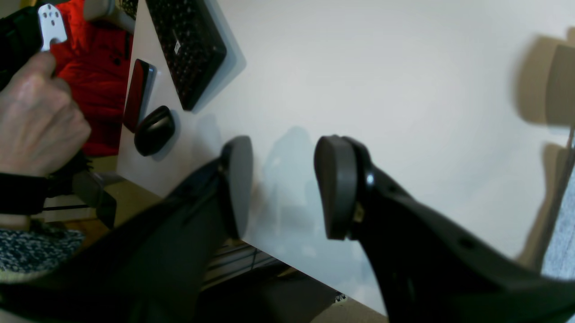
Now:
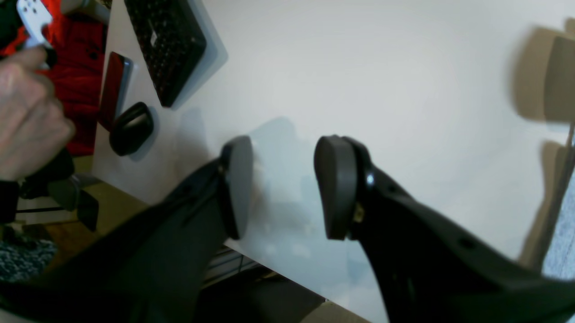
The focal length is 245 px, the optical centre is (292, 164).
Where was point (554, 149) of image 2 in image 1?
[555, 151]
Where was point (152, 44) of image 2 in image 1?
[176, 52]
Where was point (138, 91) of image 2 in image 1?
[161, 96]
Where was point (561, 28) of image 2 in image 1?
[563, 37]
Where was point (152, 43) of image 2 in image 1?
[176, 51]
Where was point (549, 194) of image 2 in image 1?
[550, 193]
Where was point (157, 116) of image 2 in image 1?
[178, 119]
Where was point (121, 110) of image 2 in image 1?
[145, 113]
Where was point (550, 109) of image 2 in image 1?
[552, 113]
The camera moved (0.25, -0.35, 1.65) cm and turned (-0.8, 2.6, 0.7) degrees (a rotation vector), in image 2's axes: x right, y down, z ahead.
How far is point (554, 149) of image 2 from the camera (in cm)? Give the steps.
In image 1: (555, 151)
Lens distortion: too large to triangulate
Depth: about 15.5 cm
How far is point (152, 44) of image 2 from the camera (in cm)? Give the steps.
In image 1: (176, 52)
Lens distortion: small
With the camera's turn undone = (176, 52) rotated by (0.8, -2.6, -0.7) degrees = (160, 47)
Parallax in x = 160 - 152 = 8 px, too small to triangulate
Depth: about 36.5 cm
